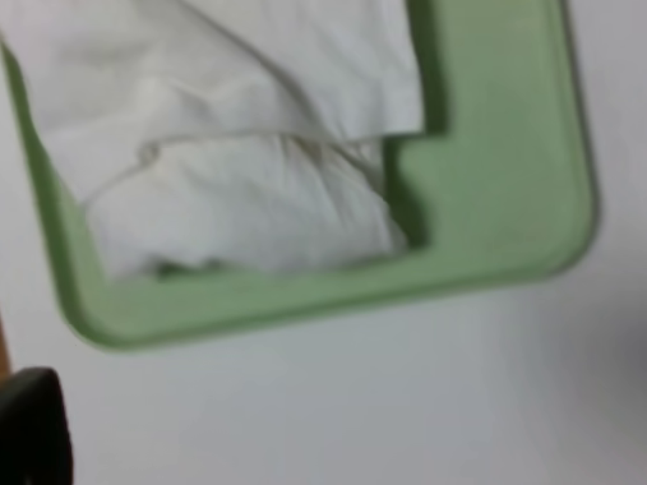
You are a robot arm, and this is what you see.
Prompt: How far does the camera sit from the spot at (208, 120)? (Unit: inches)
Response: 12.7 inches from the camera.

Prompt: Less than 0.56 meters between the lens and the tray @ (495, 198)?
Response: yes

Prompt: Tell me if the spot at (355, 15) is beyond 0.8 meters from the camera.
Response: no

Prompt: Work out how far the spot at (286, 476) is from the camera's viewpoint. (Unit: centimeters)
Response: It's 38.1 centimeters away.

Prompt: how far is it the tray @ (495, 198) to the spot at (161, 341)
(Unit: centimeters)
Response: Roughly 17.4 centimeters.

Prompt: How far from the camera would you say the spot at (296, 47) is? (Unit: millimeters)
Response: 328 millimeters.

